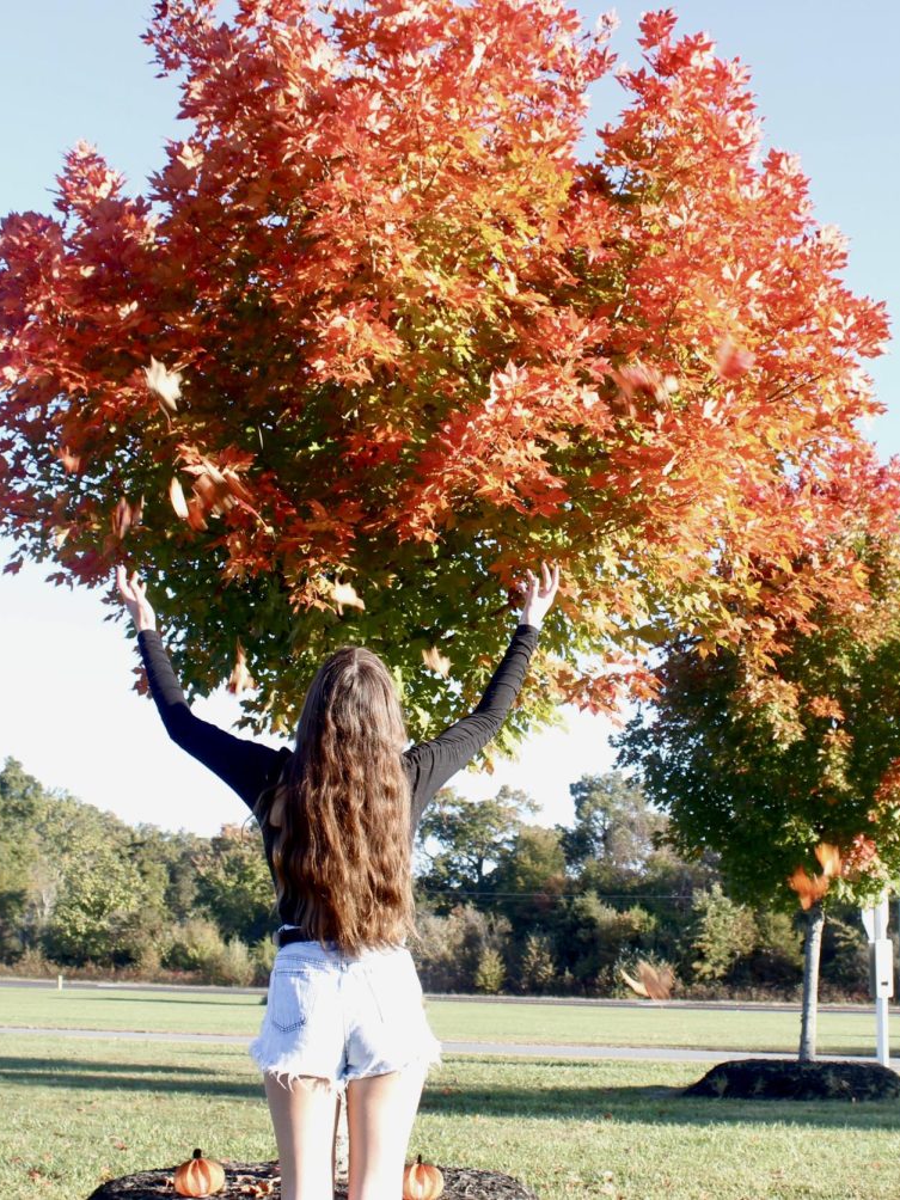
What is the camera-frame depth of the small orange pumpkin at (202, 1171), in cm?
584.0
